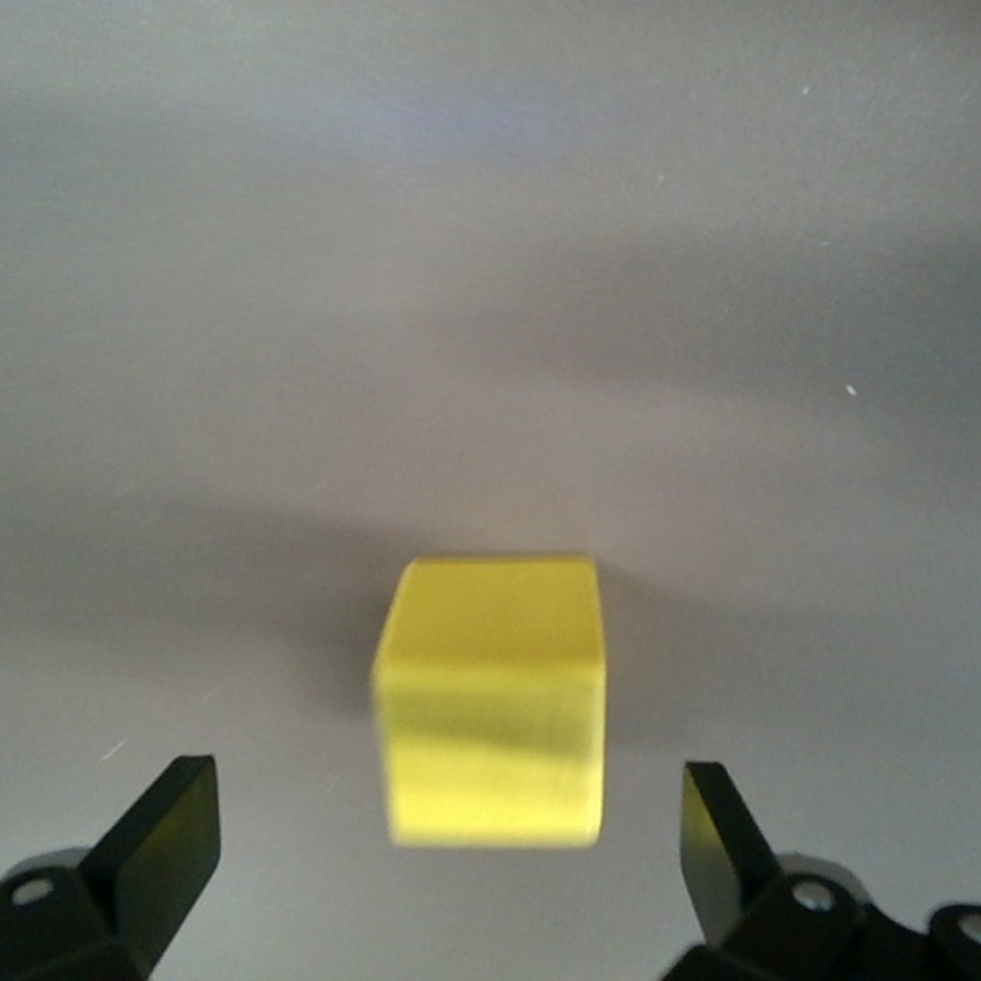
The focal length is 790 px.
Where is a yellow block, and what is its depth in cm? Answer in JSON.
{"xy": [489, 699], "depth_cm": 16.7}
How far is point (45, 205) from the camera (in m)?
0.18
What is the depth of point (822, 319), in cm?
18.6
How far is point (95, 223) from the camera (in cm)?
18.1
